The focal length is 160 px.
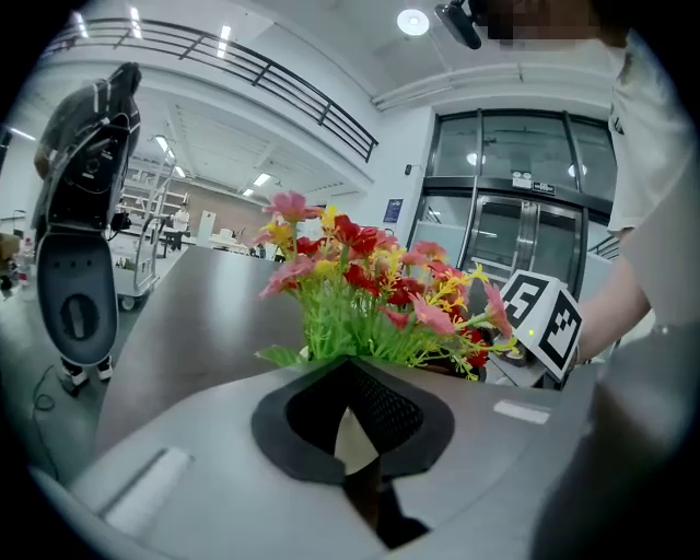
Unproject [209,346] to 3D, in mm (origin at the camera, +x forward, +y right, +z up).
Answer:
(168, -183, -91)

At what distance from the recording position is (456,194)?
7.279 ft

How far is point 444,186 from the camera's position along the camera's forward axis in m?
2.263

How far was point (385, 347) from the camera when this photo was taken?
0.371ft

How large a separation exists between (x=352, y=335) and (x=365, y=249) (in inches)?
2.44

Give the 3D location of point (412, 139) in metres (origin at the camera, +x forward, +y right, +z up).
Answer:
(2.422, 1.170, 2.542)

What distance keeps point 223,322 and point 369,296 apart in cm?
25.8

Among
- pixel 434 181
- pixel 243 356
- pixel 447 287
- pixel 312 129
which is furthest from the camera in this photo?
pixel 434 181

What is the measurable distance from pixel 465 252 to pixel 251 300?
8.273 ft

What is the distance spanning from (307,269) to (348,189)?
3.640 meters

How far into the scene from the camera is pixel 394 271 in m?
0.114

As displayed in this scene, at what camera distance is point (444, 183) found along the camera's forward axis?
2.266 metres

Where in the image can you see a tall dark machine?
(81, 218)

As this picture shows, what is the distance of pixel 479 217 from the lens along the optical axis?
197.1cm

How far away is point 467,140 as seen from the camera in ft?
6.769

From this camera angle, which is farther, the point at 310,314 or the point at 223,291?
the point at 223,291

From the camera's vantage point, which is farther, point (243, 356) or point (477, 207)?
point (477, 207)

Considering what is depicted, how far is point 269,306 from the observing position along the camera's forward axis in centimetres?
35.4
